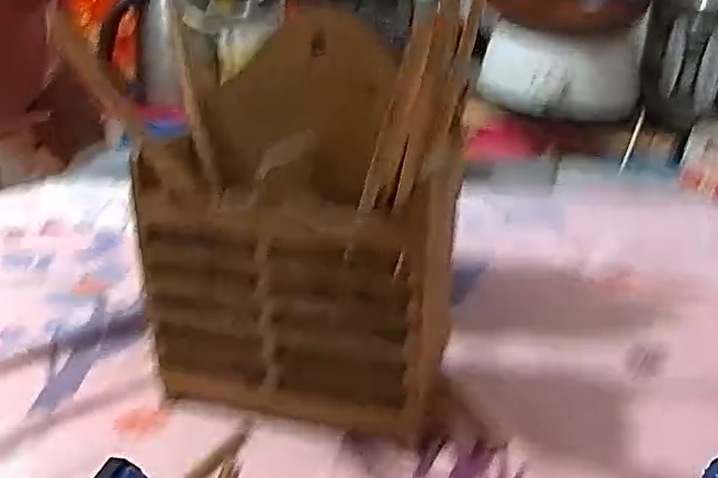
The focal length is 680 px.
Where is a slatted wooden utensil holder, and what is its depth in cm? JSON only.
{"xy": [300, 216], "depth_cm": 27.8}
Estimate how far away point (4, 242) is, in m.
0.525
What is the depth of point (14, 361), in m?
0.354
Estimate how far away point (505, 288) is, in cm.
45.6
